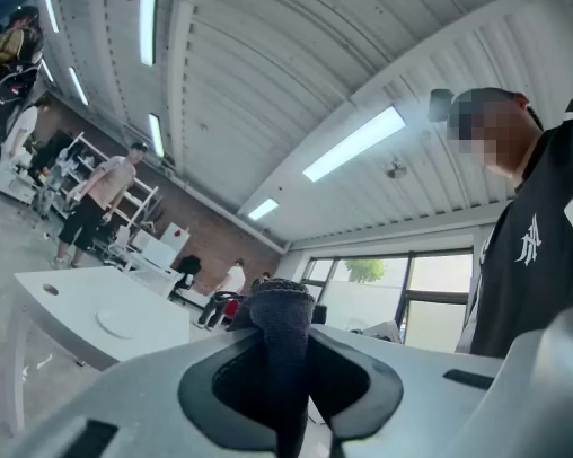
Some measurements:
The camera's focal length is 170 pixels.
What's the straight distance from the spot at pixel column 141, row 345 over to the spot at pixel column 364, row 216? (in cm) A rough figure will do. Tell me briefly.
Roughly 292 centimetres in a straight line.
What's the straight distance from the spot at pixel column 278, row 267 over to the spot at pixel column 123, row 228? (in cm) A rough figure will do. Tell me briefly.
Roughly 399 centimetres in a straight line.
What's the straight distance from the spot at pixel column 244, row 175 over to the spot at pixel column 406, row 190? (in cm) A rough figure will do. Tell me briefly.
Roughly 273 centimetres in a straight line.
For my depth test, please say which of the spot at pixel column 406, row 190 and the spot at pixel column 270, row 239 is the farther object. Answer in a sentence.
The spot at pixel column 270, row 239 sits farther back.
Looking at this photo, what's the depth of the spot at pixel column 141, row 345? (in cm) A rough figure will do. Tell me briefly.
About 37 centimetres from the camera.
